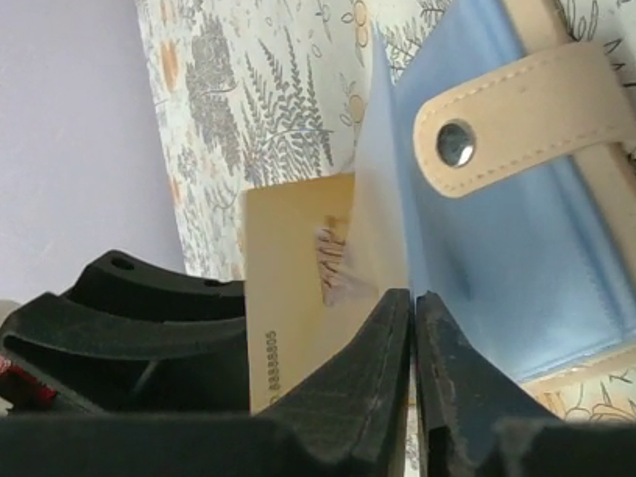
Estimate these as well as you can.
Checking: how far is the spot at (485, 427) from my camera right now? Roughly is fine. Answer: 74 mm
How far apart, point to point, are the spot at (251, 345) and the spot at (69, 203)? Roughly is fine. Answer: 635 mm
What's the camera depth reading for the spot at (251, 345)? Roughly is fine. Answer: 189 mm
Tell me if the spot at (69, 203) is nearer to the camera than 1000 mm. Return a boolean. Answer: True
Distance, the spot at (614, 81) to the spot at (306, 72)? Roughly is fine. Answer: 184 mm
